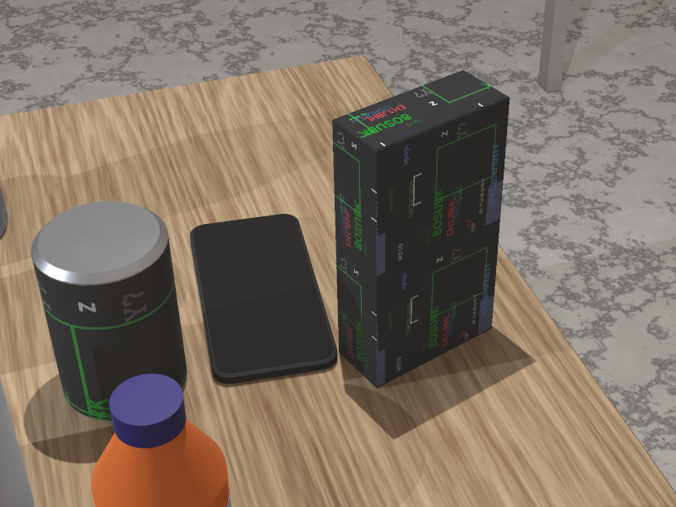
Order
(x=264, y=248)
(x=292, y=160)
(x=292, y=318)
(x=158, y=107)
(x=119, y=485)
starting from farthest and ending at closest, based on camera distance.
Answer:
(x=158, y=107) > (x=292, y=160) > (x=264, y=248) > (x=292, y=318) > (x=119, y=485)

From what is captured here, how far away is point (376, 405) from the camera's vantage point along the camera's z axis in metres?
0.669

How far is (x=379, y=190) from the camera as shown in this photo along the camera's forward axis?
59.5 centimetres

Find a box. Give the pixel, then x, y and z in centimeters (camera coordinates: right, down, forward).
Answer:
(417,222), at (4.4, -1.7, 62.6)

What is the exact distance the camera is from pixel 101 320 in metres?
0.611

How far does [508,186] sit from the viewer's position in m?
2.083

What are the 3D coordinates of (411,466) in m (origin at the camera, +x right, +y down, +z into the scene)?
(0.041, 0.117, 0.631)

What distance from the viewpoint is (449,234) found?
647mm

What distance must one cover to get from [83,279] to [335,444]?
16.9 centimetres

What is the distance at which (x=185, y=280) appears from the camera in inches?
30.15

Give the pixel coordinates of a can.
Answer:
(108, 301)

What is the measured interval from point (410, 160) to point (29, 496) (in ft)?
0.875

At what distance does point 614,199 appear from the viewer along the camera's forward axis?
80.38 inches

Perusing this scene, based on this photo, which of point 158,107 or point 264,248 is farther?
point 158,107

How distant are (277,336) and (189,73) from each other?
5.961ft

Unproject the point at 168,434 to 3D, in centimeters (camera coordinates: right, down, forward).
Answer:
(-6.9, 7.3, 46.3)

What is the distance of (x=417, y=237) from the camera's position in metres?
0.631

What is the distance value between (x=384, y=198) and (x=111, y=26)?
7.106ft
